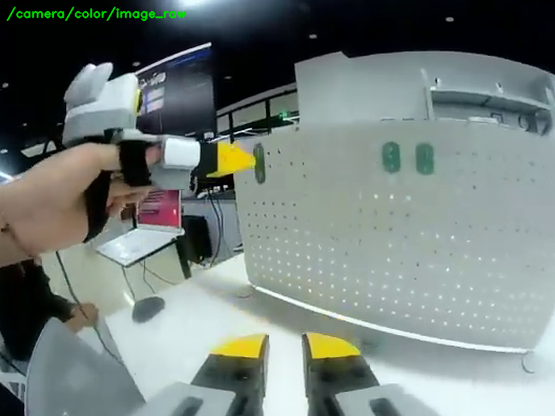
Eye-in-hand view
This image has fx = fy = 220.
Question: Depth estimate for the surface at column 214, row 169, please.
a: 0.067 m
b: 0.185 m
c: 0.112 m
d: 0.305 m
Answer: b

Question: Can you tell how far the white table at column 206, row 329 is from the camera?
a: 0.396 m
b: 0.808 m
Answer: a

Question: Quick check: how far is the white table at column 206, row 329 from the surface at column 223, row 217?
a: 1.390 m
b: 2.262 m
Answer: b

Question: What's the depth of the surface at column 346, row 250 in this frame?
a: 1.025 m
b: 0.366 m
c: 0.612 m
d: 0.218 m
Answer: b

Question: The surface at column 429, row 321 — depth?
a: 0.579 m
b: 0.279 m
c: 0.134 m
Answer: b

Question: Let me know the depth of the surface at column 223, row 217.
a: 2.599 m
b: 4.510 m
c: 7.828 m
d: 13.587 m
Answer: a

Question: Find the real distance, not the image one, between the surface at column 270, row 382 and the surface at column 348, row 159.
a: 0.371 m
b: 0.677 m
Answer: a

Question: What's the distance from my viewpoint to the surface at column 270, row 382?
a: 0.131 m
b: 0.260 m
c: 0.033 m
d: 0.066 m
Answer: b

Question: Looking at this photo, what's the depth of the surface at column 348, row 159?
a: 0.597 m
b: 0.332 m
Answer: b

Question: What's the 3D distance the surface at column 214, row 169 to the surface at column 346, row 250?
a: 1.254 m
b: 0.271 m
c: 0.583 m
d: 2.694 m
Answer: b

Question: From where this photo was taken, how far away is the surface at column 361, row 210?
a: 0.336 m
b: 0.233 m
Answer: a

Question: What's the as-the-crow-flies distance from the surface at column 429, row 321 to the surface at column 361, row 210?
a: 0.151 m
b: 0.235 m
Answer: b

